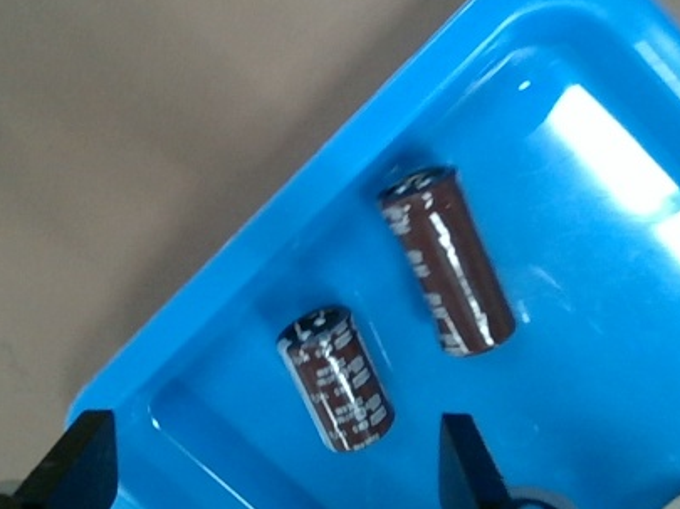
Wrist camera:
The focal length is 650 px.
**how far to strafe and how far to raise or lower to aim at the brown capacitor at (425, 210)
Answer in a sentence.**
Depth aside, aligning with the brown capacitor at (425, 210) needs a move of 4.5 centimetres right and 5.8 centimetres up.

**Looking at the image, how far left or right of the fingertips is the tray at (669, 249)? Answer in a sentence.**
The lateral offset of the tray from the gripper fingertips is 13.7 centimetres right.

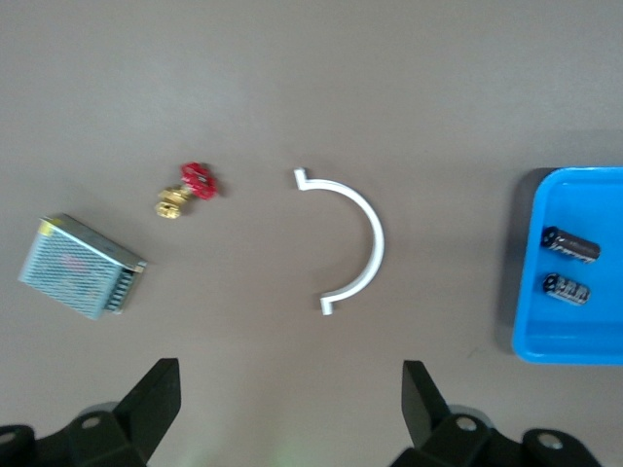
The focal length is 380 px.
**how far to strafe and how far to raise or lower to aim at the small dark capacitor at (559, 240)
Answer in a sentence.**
Depth aside, aligning with the small dark capacitor at (559, 240) needs a move of 31.3 centimetres right and 3.2 centimetres up.

